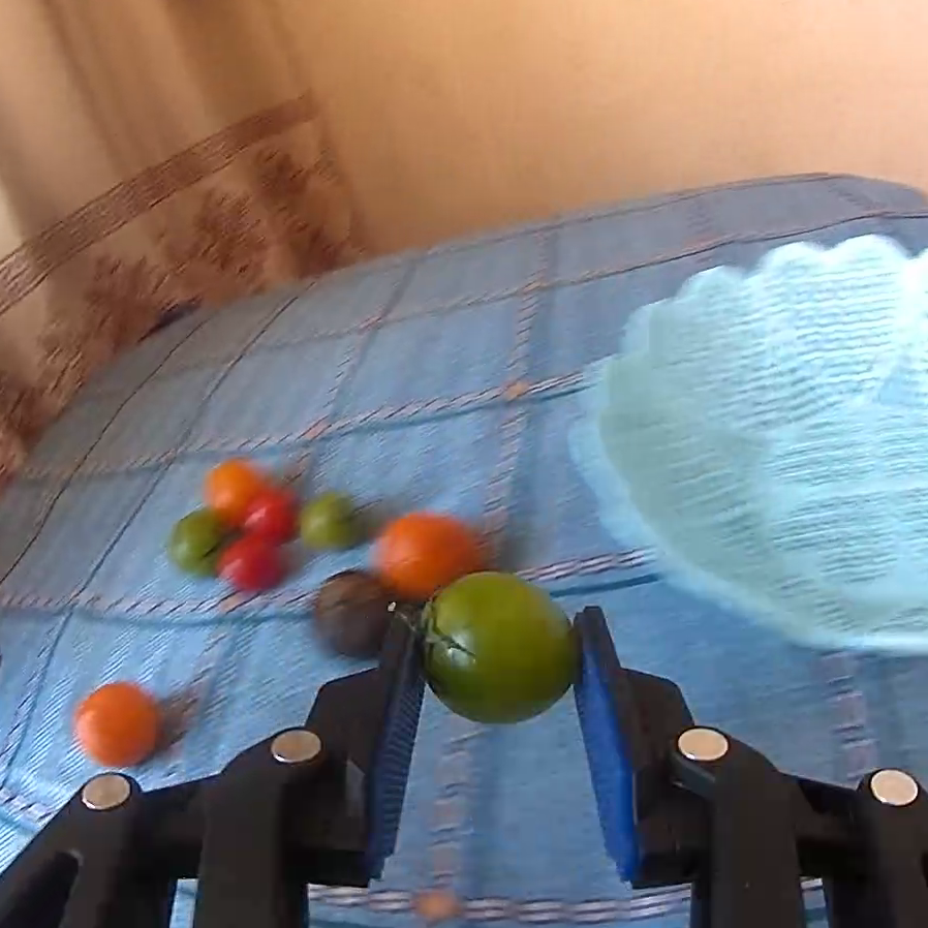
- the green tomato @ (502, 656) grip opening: 3 centimetres.
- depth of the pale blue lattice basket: 23 centimetres.
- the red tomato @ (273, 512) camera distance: 30 centimetres.
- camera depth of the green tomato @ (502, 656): 11 centimetres.
